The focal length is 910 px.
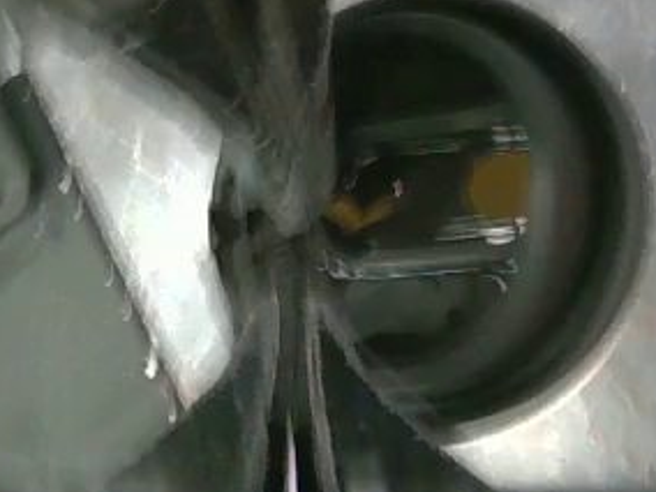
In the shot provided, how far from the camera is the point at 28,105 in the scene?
1.141ft

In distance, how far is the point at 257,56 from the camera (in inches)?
4.89

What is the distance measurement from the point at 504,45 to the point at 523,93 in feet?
0.034

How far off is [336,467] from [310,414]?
0.63 inches

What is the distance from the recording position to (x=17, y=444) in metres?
0.354

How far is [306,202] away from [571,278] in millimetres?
52

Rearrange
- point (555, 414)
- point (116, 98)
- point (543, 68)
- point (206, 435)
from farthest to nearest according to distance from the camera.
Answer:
point (116, 98), point (555, 414), point (543, 68), point (206, 435)

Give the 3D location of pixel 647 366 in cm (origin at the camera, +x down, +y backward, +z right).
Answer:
(3.6, -27.9, 9.6)

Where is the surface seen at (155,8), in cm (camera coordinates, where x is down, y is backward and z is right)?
(-2.8, -10.2, -2.0)

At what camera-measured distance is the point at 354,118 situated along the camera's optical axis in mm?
180

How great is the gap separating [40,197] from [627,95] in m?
0.216

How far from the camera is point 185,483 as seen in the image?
66 mm

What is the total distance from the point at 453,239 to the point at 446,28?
0.041m

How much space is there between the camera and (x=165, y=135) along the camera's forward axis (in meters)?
0.329

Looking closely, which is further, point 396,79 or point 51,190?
point 51,190

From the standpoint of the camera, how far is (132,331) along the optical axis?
1.103ft

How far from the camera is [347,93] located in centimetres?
18.0

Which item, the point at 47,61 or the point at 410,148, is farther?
the point at 47,61

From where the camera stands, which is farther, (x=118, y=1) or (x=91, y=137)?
(x=91, y=137)

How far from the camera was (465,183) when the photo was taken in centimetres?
17.7

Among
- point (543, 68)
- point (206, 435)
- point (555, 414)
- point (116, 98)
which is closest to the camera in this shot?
point (206, 435)

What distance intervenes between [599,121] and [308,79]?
0.064 metres

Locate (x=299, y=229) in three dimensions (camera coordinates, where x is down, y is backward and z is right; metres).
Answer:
(-0.003, -0.182, -0.006)
